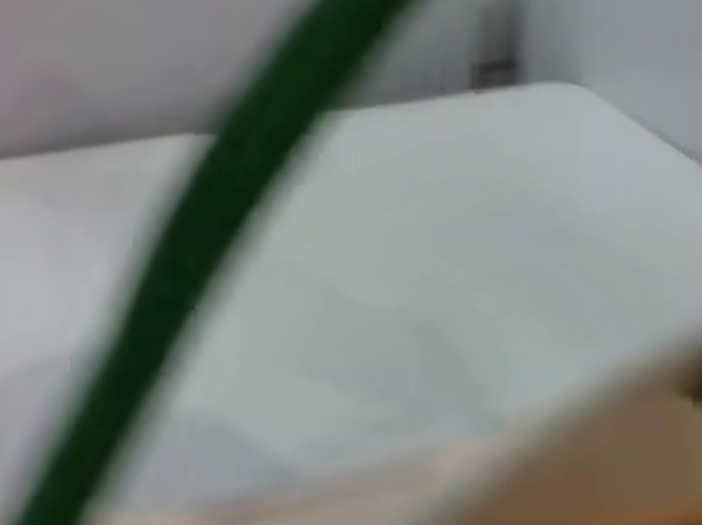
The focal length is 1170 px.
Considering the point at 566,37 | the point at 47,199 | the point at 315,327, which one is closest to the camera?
the point at 315,327

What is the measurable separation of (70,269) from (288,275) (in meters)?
0.103

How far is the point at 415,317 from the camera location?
20.20 inches

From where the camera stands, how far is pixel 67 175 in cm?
65.9

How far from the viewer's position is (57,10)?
0.673 metres

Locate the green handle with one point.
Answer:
(162, 300)

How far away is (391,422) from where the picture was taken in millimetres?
445

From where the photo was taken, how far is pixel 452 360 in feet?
1.581

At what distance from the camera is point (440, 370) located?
475 mm

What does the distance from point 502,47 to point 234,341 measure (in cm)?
40.1

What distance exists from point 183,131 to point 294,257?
19.7cm

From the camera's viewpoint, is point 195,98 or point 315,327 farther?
point 195,98

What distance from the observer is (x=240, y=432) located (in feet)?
1.441

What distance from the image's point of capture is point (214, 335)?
502 millimetres

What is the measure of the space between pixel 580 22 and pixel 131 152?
0.982 feet

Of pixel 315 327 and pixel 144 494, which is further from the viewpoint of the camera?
pixel 315 327

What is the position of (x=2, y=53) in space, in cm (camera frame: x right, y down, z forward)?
(-19.5, -11.7, 67.1)

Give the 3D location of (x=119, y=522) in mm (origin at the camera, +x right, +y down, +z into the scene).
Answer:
(-79, 88, 395)
